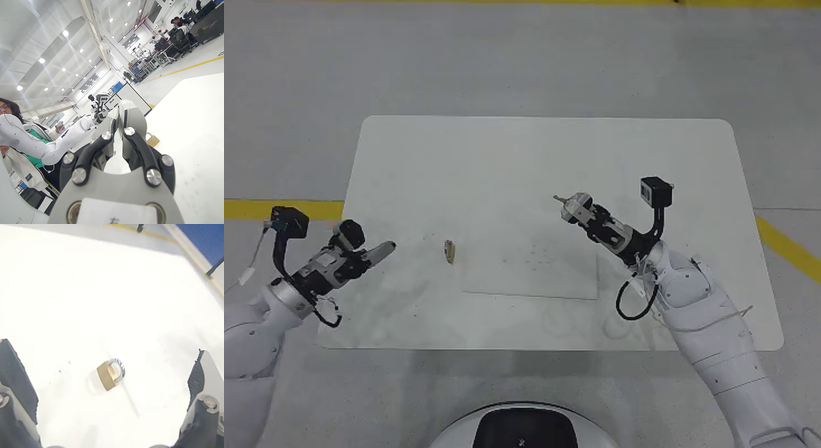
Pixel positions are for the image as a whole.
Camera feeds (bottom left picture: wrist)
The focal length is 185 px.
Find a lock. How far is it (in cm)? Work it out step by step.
Pixel: (109, 375)
Edges: (105, 361), (118, 385)
Size in the image = √((118 - 105)² + (385 - 361)²) = 27 px
Real size ≈ 4.5 cm
Distance from the camera = focal length · real size / size in the image = 185 · 4.5 / 27 = 30.8 cm
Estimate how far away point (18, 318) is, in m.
0.30
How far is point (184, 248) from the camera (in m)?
3.24
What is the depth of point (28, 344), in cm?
28.9
